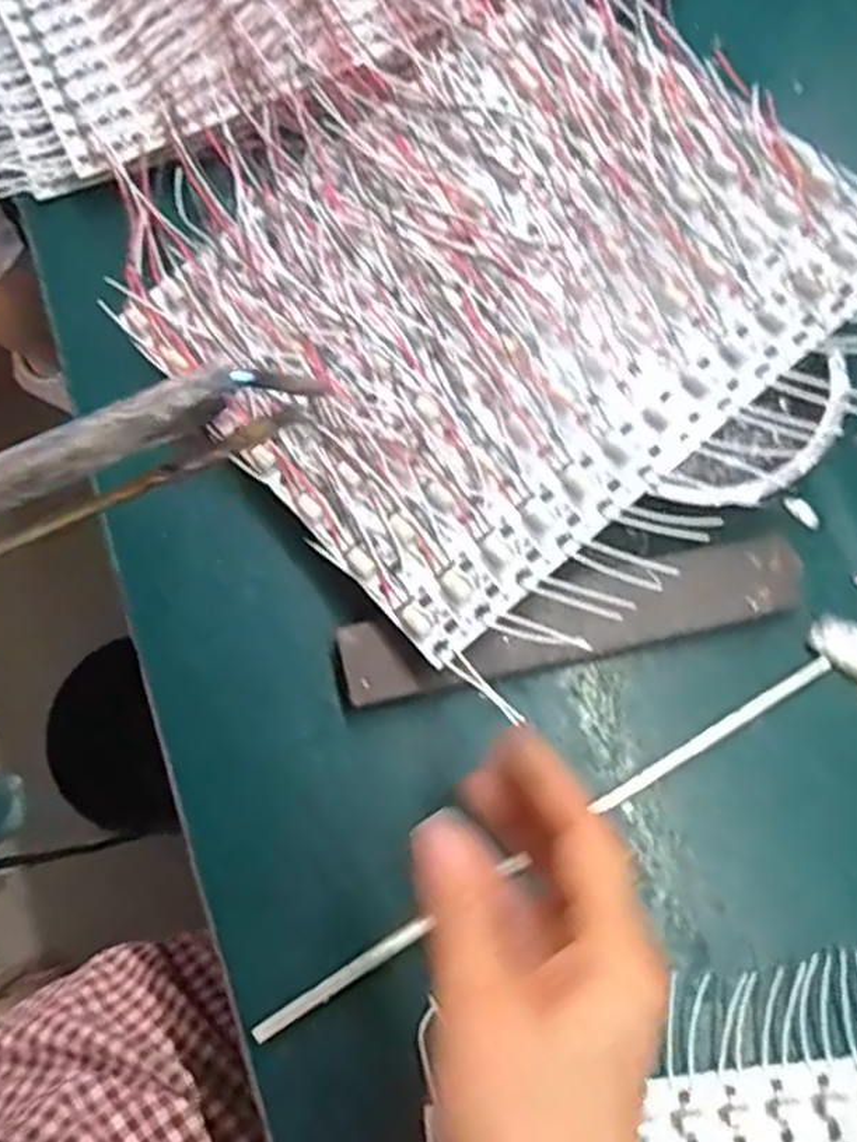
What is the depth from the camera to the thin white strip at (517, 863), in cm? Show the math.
Edge pixels: (253, 1037), (824, 661)
Actual size across the line of sight ~ 28.0 cm
Apparent size = sqrt((824 - 253)**2 + (1037 - 661)**2) = 684 px
Focal length ~ 890 px
Distance = focal length * actual size / apparent size = 890 * 28.0 / 684 = 36.4 cm
